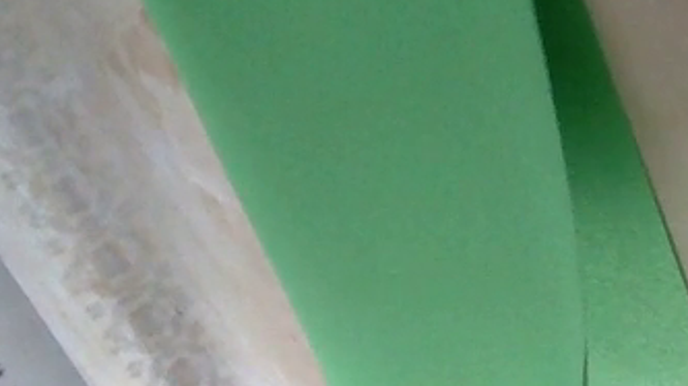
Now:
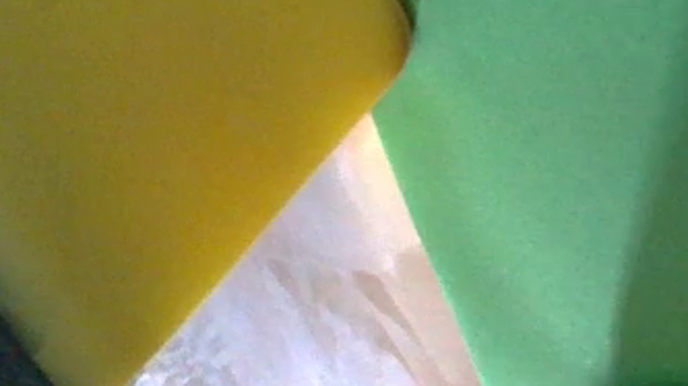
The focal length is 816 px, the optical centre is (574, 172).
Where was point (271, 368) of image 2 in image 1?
[145, 186]
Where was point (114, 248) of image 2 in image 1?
out of view
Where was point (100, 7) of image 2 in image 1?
out of view
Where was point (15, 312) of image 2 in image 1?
out of view
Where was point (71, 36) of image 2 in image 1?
out of view
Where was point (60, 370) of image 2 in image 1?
out of view
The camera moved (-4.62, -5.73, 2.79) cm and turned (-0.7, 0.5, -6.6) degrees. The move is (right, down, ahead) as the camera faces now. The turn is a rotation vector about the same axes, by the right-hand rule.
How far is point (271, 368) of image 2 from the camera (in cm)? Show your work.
In image 1: (145, 186)
Lens distortion: small
Corrected for the turn = (145, 186) rotated by (0.7, -0.5, 6.6) degrees = (138, 126)
Disparity in y = 126 - 368 = -242 px
Pixels from centre = 126 - 172 = -46 px
Depth = (focal length · move down - pixels from centre · move ahead) / disparity = (816 · (-5.73) - (-46) · 2.79) / (-242) = (-4675.68 - (-128.34)) / (-242) = -4547.34 / (-242) = 18.8 cm
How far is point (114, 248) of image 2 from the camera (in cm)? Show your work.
In image 1: out of view, so can't triangulate
Depth ≈ 5.1 cm
